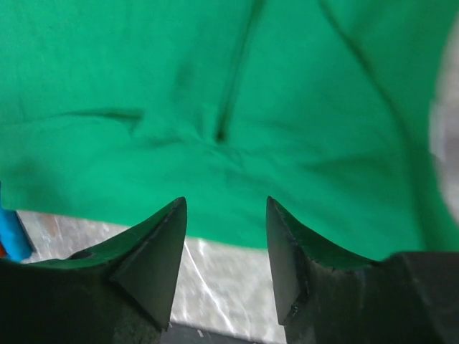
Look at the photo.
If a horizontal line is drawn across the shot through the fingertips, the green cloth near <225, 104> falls above it.
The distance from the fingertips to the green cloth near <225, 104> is 0.09 m.
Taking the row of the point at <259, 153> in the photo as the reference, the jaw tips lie below it.
